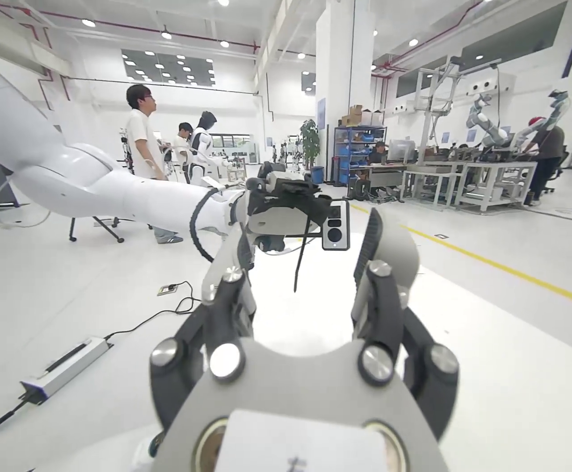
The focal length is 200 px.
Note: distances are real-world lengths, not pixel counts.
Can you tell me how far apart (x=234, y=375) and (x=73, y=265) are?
2.835 meters

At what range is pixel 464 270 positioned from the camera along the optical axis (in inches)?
71.00

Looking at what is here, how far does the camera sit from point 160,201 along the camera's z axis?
1.062 ft

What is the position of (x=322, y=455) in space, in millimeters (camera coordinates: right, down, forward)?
(4, 49, 42)

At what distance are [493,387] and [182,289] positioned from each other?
1776mm

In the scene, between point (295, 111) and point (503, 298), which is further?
point (295, 111)

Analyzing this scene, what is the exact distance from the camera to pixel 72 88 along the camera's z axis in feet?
16.760

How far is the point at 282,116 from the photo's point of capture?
6.519 m

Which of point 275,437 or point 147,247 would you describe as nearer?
point 275,437

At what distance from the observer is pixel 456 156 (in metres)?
3.553

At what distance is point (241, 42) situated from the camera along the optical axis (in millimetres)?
5932

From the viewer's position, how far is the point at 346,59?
443.8 centimetres

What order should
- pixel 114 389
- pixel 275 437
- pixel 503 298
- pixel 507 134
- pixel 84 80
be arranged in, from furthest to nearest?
pixel 84 80 > pixel 507 134 > pixel 503 298 > pixel 114 389 > pixel 275 437

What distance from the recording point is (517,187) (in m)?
3.315

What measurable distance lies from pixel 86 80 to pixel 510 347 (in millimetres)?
8618

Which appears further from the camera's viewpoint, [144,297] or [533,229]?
[533,229]

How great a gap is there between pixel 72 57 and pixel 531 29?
414.55 inches

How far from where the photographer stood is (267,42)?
18.377 ft

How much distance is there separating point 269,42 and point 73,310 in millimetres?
6893

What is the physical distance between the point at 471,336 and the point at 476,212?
3928 mm

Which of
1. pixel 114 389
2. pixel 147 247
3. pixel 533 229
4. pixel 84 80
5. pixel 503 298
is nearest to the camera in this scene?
pixel 114 389

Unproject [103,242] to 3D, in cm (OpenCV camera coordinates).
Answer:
(-234.4, 26.1, 233.8)

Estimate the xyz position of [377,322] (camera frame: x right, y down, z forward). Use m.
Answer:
(0.024, 0.033, 0.065)
